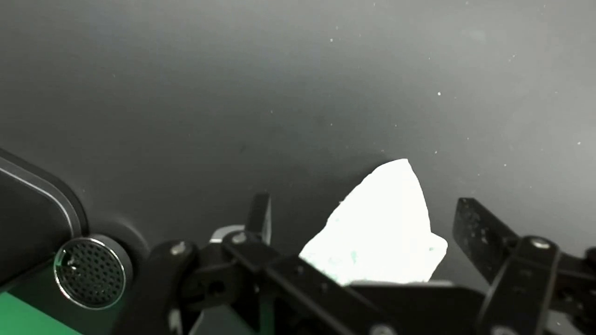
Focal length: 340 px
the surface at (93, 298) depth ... 40.5 centimeters
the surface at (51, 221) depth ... 41.0 centimeters
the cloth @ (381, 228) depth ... 29.1 centimeters
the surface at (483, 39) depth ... 32.7 centimeters
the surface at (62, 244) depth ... 41.3 centimeters
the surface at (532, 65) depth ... 32.7 centimeters
